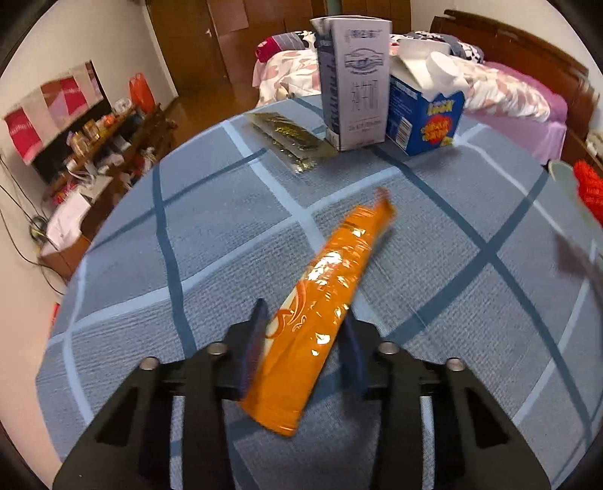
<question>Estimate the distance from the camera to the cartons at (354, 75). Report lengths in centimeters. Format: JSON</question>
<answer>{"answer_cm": 14.5}</answer>
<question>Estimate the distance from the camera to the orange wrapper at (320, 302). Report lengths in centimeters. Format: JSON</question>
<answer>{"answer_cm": 10.9}</answer>
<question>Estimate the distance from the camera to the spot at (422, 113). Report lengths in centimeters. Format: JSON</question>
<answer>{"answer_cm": 15.4}</answer>
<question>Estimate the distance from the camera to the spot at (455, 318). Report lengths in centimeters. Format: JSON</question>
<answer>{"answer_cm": 11.1}</answer>
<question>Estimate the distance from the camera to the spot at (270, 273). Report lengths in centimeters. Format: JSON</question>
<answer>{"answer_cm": 14.6}</answer>
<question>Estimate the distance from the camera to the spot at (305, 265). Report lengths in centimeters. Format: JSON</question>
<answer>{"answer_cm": 14.6}</answer>
